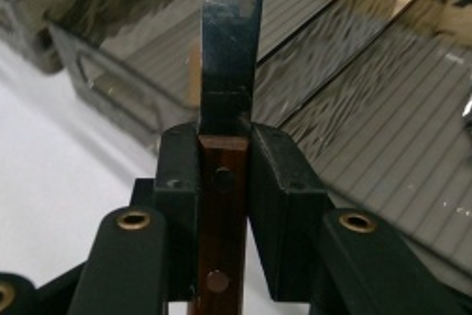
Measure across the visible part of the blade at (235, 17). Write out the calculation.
Real size ~ 1.1 cm
Edges: (202, 16), (258, 19)
Size in pixels = sqrt((258 - 202)**2 + (19 - 16)**2) = 56 px
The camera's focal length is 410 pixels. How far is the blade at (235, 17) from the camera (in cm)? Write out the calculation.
Distance from the camera = focal length * real size / size in pixels = 410 * 1.1 / 56 = 8.1 cm
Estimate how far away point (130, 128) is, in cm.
29.1
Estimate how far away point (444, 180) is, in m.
0.250
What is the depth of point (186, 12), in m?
0.394
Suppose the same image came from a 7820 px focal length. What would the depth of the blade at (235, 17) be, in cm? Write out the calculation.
Distance from the camera = focal length * real size / size in pixels = 7820 * 1.1 / 56 = 153.6 cm
